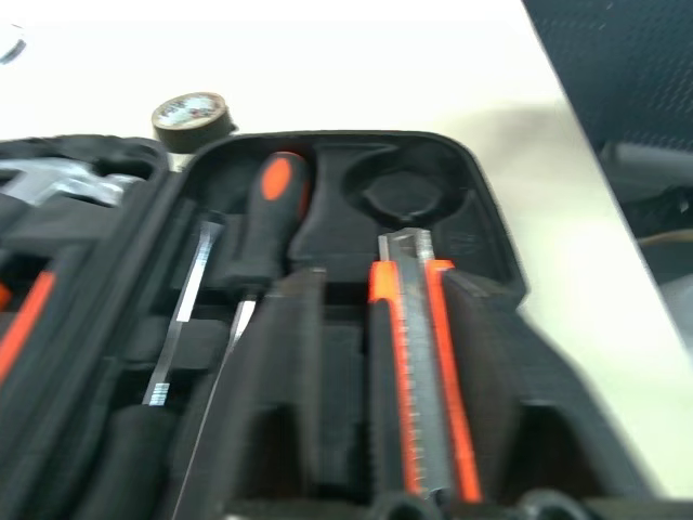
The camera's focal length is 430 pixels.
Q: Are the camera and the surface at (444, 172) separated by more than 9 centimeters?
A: yes
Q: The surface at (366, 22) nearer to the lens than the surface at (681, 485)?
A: no
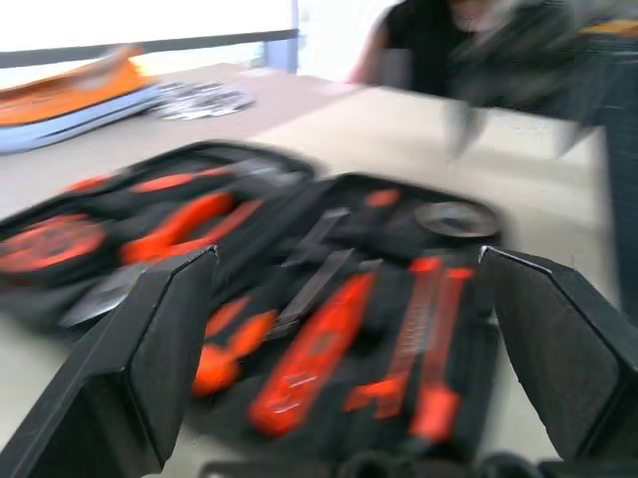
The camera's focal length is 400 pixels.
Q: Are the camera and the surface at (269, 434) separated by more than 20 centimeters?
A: no
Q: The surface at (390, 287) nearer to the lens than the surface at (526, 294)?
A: no
